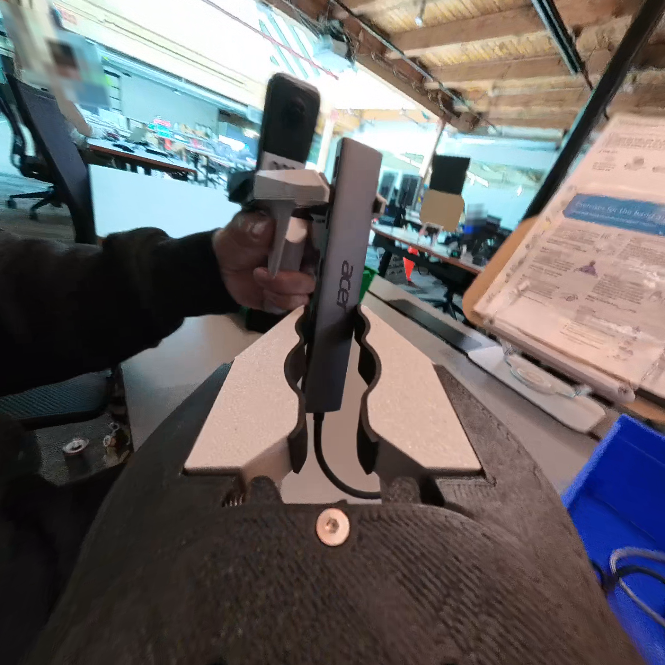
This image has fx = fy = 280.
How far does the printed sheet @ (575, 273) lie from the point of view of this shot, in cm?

Close to 45.8cm.

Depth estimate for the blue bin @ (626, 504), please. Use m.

It's 0.317m away.

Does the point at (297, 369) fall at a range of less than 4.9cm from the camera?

No

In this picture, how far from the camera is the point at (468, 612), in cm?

4.1cm from the camera.

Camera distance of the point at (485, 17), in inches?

Roughly 152.2in.

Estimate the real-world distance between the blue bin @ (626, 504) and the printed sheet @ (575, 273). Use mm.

approx 330mm

